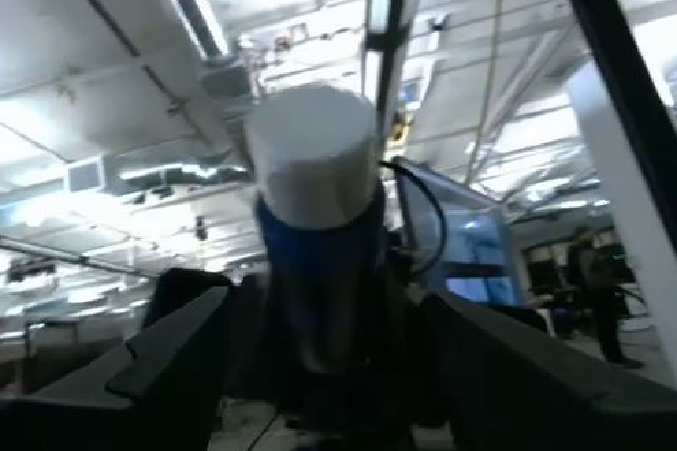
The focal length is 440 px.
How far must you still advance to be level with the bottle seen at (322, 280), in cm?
0.7 cm

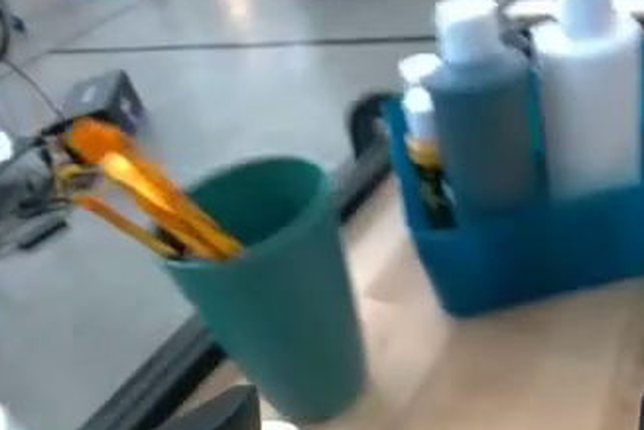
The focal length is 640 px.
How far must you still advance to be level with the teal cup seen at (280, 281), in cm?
15.9 cm

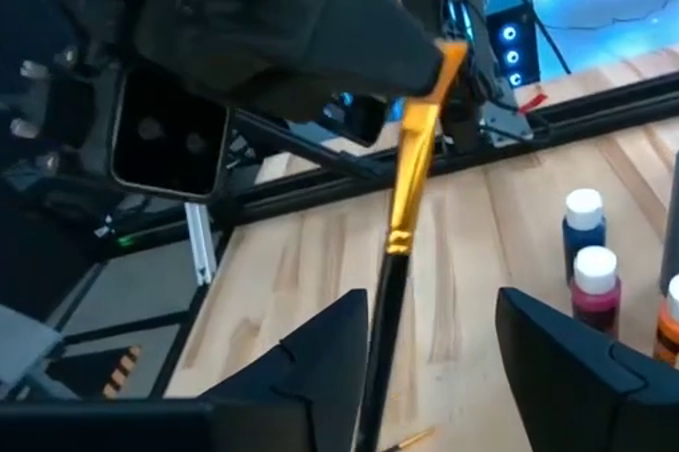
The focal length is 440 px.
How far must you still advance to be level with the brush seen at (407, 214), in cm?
0.9 cm

